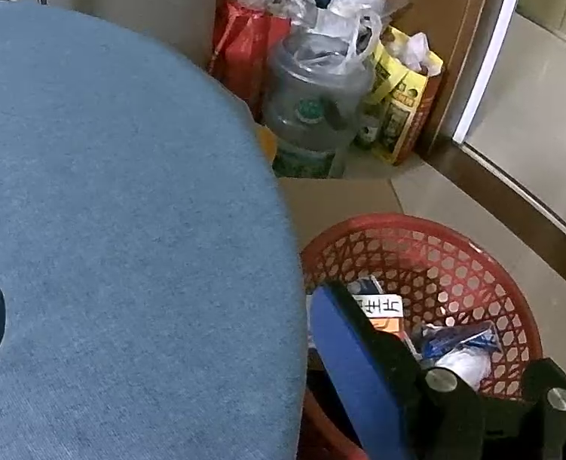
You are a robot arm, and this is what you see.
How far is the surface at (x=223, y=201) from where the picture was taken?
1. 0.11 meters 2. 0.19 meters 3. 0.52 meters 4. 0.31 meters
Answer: 4. 0.31 meters
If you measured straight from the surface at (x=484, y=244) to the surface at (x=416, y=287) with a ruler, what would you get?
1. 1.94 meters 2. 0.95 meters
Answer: 2. 0.95 meters
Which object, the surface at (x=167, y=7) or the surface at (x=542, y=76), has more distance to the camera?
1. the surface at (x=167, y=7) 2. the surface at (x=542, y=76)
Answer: 2. the surface at (x=542, y=76)
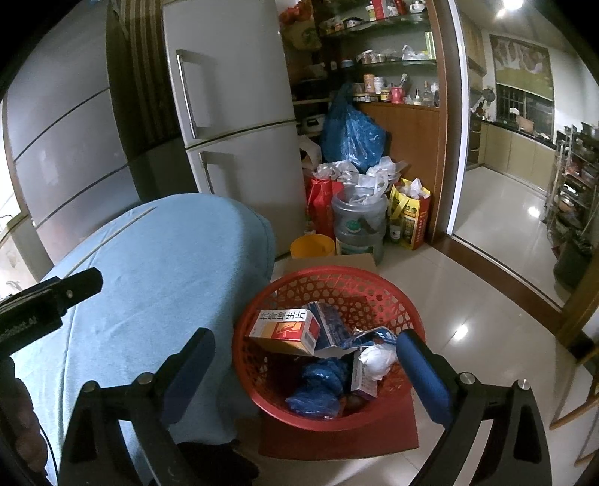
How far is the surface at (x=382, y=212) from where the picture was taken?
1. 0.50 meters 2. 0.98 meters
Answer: 2. 0.98 meters
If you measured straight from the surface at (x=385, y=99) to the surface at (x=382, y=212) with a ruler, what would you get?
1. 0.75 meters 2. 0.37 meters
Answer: 1. 0.75 meters
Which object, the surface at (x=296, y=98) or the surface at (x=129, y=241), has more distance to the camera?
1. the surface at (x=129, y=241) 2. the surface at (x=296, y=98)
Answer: 2. the surface at (x=296, y=98)
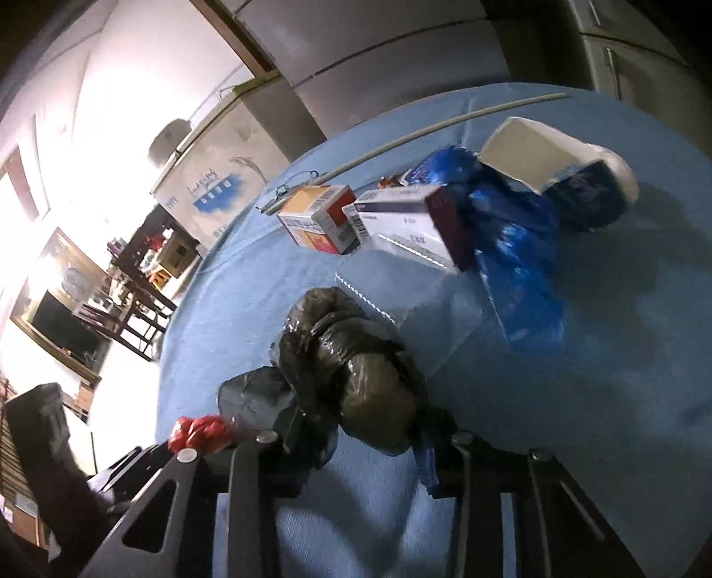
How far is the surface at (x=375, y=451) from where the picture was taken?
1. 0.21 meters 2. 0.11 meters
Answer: 2. 0.11 meters
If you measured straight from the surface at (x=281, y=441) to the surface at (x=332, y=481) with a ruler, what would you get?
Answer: 0.05 meters
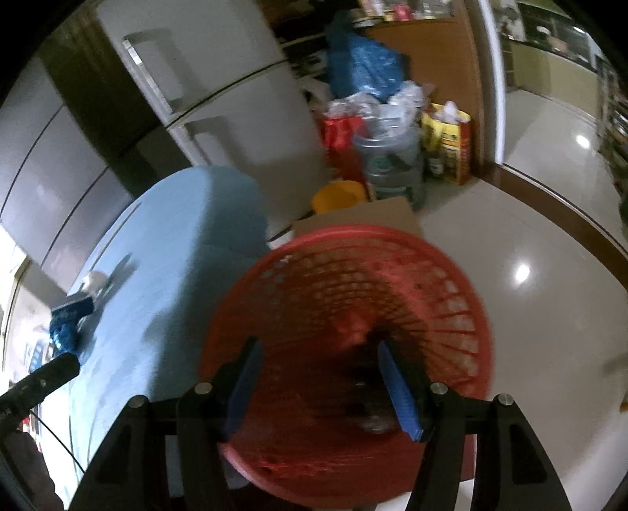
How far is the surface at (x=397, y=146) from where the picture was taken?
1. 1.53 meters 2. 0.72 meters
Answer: 2. 0.72 meters
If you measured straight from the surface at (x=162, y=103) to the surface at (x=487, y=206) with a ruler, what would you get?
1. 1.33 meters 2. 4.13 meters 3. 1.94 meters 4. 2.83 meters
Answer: 1. 1.33 meters
